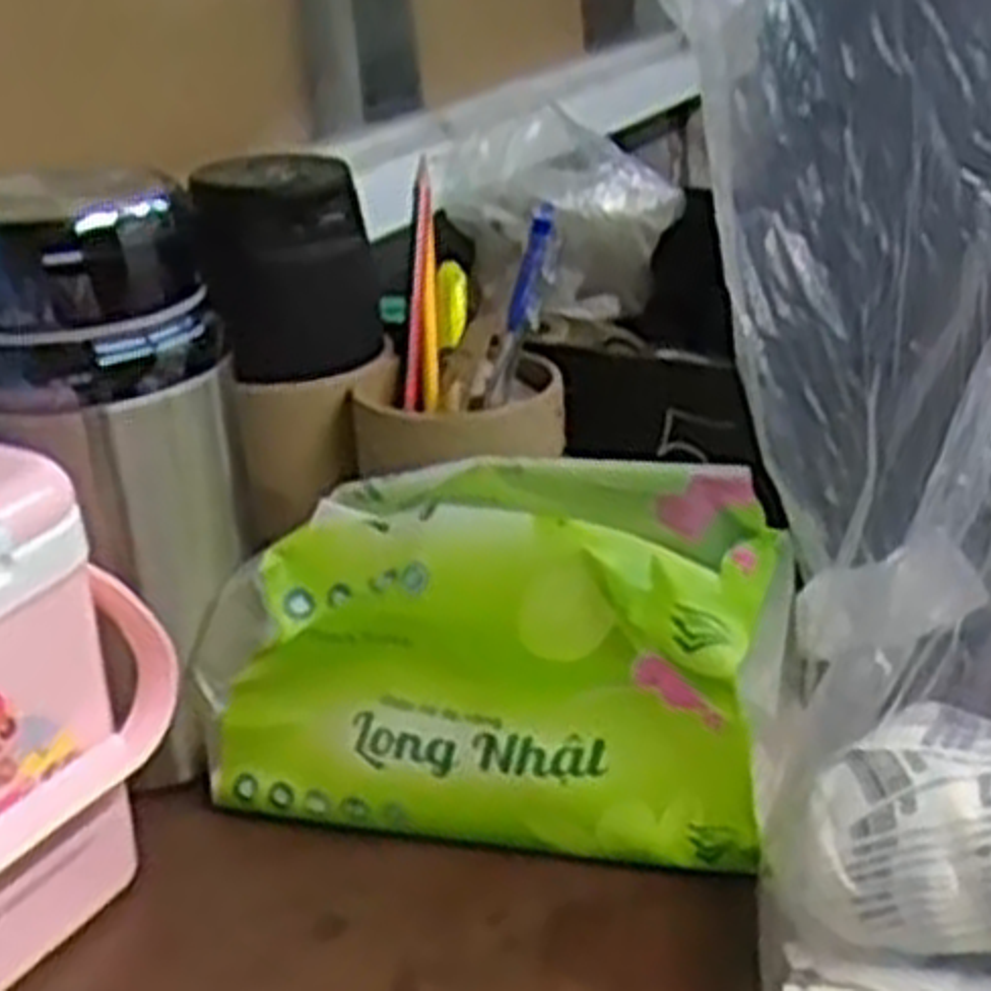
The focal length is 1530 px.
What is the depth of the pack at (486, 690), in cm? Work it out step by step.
Endpoints: (191, 656), (744, 656)
Real size: about 19.1 cm
Size in the image = 744 - 191 = 553 px
Distance = focal length * real size / size in the image = 1530 * 19.1 / 553 = 52.8 cm
